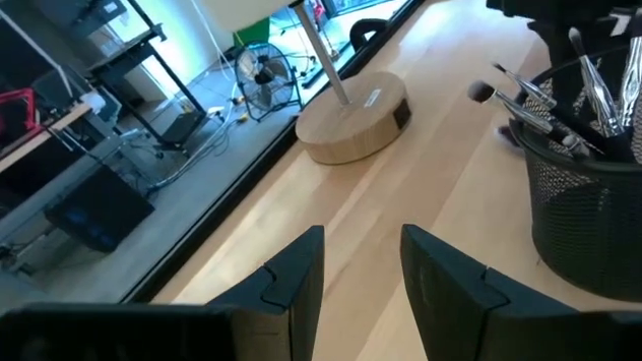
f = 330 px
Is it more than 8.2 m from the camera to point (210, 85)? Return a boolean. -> false
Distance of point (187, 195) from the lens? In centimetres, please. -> It's 267.7 cm away.
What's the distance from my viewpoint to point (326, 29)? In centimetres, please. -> About 391.4 cm from the camera.
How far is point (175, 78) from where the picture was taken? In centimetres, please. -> About 342.5 cm from the camera.
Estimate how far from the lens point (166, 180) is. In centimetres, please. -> Its depth is about 307.0 cm.
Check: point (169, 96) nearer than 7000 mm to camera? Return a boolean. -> true
